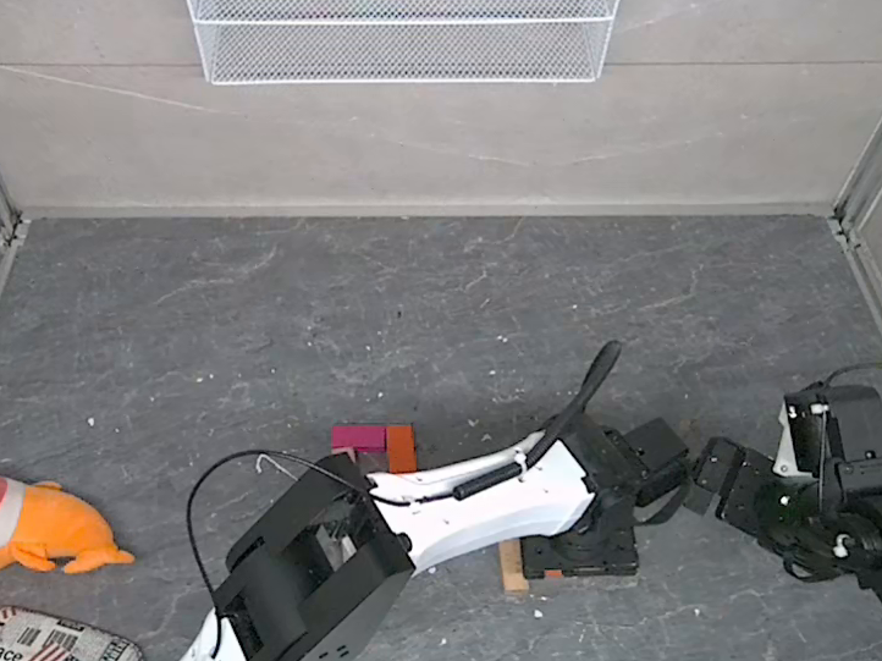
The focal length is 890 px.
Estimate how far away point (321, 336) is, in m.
1.106
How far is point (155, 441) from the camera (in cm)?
100.8
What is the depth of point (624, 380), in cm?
106.5
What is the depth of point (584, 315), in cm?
112.5
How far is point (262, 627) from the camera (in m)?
0.566
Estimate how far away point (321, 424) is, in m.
1.024
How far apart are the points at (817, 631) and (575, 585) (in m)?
0.237
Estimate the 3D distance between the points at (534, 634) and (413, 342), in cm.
37.1
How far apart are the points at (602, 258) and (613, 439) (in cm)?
48.0
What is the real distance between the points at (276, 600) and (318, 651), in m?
0.043
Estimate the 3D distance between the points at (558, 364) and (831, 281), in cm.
39.8
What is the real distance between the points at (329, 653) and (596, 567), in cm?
35.2
